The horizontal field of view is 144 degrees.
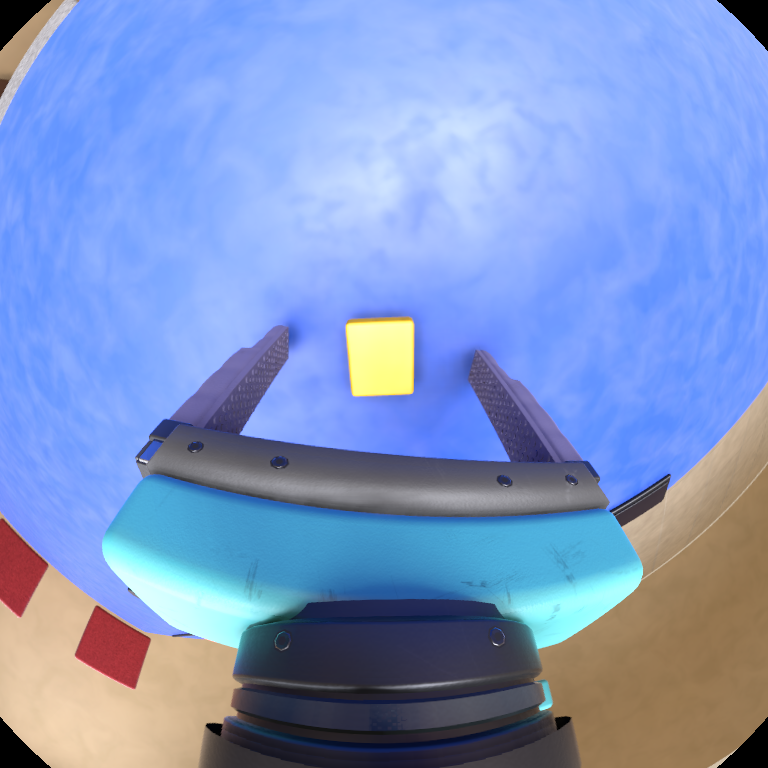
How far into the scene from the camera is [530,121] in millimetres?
138

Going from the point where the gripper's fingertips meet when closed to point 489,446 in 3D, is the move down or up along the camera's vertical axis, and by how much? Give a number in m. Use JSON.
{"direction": "down", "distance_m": 0.077}

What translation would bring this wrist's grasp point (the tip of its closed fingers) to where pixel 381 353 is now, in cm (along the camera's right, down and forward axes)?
(0.0, 0.1, -0.4)

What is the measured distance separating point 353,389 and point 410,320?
0.06 meters

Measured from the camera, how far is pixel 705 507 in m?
1.83

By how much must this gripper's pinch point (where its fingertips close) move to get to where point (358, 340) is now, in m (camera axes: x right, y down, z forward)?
(-0.015, -0.007, -0.009)

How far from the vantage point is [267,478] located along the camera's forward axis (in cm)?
6.5

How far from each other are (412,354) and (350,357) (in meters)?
0.04

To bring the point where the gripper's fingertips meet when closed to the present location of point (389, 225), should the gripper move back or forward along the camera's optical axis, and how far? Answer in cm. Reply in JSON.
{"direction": "back", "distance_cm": 3.0}

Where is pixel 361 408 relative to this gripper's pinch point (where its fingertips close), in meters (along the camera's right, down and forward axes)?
(-0.016, 0.040, 0.032)

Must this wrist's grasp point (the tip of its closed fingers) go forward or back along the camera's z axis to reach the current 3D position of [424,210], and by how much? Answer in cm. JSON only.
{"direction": "back", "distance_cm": 3.5}

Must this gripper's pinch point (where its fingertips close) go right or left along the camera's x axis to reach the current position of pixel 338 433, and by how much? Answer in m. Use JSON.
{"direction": "left", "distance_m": 0.036}

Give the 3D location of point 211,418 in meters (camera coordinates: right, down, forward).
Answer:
(-0.063, 0.013, 0.099)

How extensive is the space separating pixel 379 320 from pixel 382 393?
0.05 m

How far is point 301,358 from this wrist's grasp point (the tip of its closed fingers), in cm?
6.0

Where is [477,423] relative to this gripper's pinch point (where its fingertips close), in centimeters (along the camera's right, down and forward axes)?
(8.0, 5.4, 4.1)

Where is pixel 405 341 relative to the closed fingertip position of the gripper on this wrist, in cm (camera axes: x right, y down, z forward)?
(1.6, -0.7, -0.8)

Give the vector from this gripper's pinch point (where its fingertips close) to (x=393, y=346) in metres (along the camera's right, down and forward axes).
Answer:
(0.008, -0.004, -0.006)

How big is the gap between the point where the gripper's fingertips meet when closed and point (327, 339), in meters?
0.04

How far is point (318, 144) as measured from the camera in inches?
5.90
